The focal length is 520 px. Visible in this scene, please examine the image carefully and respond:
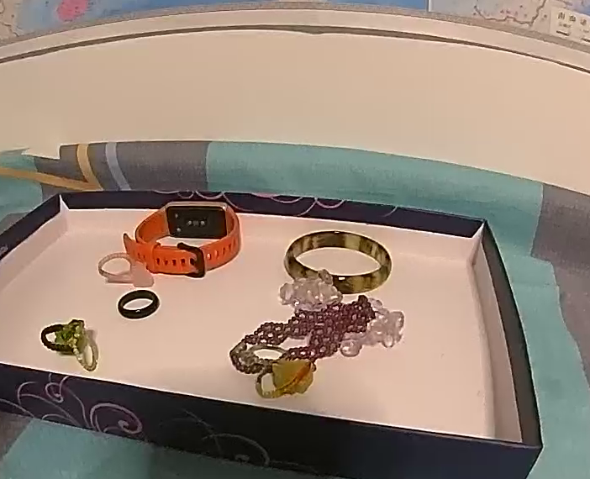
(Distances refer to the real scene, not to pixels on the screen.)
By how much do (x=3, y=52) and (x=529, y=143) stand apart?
1.486 ft

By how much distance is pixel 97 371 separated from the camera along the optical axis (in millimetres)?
221

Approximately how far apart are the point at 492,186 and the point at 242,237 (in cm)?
18.6

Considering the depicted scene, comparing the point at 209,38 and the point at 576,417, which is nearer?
the point at 576,417

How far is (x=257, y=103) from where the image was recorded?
1.299 ft

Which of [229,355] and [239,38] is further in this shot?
[239,38]

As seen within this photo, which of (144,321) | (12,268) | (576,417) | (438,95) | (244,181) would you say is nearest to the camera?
(576,417)

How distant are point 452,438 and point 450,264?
7.05 inches

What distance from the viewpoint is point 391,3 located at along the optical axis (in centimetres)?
34.3

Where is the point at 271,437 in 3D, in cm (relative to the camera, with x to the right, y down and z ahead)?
(-0.7, 6.7, 16.6)

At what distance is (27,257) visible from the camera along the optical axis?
317mm

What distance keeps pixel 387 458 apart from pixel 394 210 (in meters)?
0.186

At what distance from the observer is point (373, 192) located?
15.01 inches

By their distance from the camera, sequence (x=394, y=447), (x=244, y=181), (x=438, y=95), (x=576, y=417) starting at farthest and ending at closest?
(x=244, y=181)
(x=438, y=95)
(x=576, y=417)
(x=394, y=447)

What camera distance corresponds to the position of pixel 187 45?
38.7cm

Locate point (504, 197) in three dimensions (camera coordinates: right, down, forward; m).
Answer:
(0.153, -0.039, 0.360)

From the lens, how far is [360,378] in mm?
221

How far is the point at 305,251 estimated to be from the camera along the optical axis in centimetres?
32.3

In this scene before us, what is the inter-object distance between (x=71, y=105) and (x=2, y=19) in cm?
11.8

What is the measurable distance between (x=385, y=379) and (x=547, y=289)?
0.142m

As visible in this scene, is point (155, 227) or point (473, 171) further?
point (473, 171)

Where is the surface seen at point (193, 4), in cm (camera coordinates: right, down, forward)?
(-7.1, -18.9, 37.1)

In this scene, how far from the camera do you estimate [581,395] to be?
0.215 m
